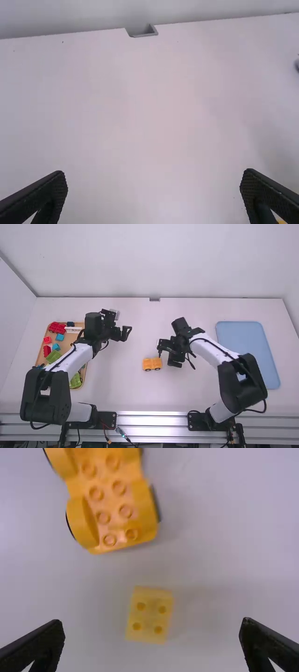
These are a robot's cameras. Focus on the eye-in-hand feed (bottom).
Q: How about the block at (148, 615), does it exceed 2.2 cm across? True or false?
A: true
